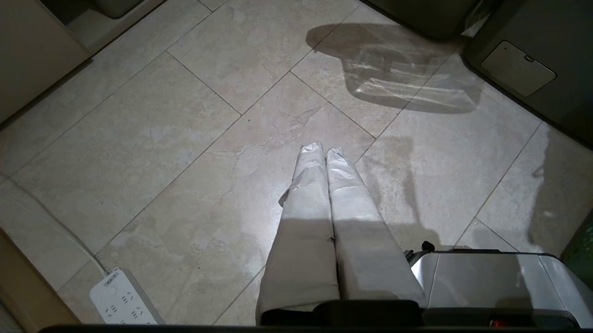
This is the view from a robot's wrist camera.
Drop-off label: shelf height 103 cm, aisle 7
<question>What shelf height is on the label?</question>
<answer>103 cm</answer>
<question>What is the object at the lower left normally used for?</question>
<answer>It is a power strip, used to plug several electrical devices into one supply.</answer>
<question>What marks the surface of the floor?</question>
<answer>It has faint, cloudy mottling and thin dark lines between the tiles.</answer>
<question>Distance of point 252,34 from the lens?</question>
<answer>95.4 centimetres</answer>
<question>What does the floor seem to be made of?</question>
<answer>It seems to be made of stone or ceramic tiles.</answer>
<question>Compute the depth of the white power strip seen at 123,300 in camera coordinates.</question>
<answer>70.9 centimetres</answer>
